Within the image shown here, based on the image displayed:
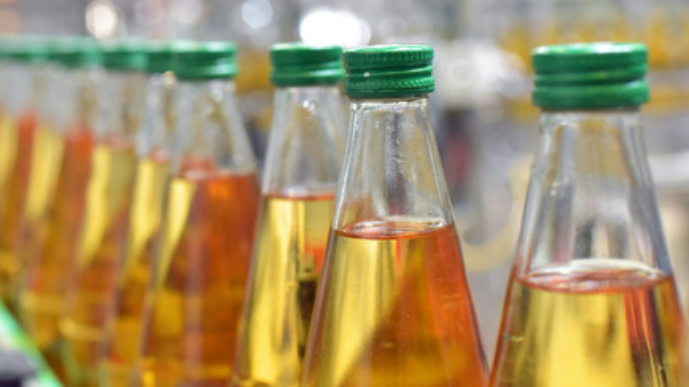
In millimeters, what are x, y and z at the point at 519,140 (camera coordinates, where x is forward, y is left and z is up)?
(6703, -1069, 322)

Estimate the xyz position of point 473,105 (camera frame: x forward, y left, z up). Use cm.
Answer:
(387, -46, 31)

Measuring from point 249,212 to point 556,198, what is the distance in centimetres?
29

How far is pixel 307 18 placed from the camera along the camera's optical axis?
22.3 ft

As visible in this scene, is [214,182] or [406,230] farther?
[214,182]

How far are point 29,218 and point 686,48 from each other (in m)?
5.01

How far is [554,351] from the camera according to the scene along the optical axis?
0.39 m

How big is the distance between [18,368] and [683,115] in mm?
5057

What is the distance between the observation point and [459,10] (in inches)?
170

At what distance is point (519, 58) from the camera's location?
17.9 feet

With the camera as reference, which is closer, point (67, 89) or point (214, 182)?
point (214, 182)

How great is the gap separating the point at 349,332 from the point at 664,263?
0.13 metres

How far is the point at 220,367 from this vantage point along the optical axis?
2.00 feet

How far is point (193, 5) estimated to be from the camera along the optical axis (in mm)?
9783

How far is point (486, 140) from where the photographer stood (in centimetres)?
538

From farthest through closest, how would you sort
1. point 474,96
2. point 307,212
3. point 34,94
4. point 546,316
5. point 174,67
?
point 474,96 > point 34,94 > point 174,67 > point 307,212 > point 546,316

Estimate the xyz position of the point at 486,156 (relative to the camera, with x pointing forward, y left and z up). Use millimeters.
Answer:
(5083, -657, 170)

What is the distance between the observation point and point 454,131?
3965 millimetres

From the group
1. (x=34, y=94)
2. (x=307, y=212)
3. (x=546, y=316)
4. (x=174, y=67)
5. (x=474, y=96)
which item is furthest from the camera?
(x=474, y=96)

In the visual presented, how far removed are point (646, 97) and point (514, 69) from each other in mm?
4744

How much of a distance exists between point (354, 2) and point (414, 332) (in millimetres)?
7708

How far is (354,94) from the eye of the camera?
0.41 metres

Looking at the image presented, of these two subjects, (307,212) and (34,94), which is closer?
(307,212)
